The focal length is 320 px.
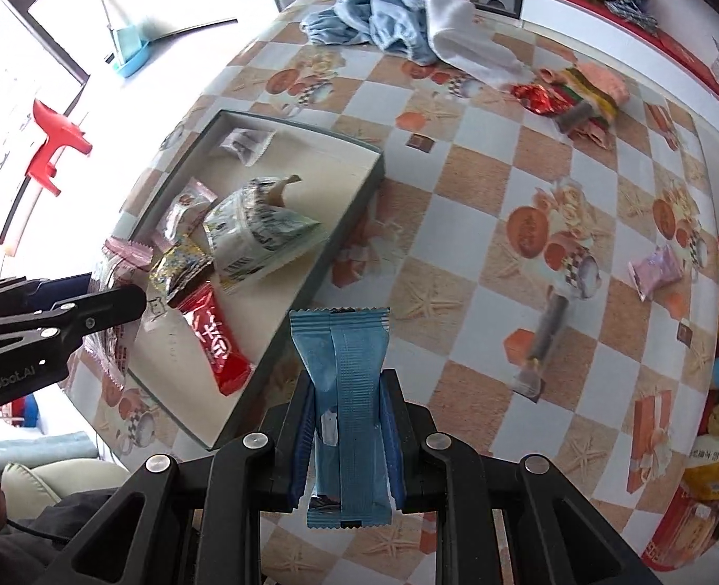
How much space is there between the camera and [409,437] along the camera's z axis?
0.08 m

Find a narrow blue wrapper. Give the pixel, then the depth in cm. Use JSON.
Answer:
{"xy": [344, 404], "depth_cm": 11.0}

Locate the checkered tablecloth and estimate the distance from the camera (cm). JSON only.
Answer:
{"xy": [449, 210], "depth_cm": 27.3}

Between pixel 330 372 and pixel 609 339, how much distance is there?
0.851 ft

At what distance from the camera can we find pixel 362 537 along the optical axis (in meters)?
0.21

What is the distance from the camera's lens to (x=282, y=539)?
21.8cm

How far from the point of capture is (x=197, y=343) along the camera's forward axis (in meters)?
0.27

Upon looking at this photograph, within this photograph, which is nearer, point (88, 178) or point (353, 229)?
point (353, 229)

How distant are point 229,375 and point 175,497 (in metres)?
0.20

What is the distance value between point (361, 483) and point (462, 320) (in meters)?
0.17

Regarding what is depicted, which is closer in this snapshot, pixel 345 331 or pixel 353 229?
pixel 345 331

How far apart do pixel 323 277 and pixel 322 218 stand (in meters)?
0.06

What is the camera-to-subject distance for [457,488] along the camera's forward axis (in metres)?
0.06

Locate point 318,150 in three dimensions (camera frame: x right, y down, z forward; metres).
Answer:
(-0.041, -0.143, 0.301)

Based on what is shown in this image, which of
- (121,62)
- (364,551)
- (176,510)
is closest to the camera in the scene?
(176,510)

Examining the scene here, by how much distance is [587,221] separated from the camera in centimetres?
25.2

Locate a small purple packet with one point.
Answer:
[656, 270]

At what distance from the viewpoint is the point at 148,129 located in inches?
47.30

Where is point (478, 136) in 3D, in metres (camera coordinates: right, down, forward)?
(0.123, -0.160, 0.289)

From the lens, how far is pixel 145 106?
126.3 centimetres

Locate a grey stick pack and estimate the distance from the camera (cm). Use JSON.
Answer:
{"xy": [544, 341], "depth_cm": 22.1}

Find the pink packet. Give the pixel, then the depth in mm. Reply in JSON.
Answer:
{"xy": [129, 256], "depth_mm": 137}

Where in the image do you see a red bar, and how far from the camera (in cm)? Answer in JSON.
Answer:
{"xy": [216, 347], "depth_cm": 25.0}
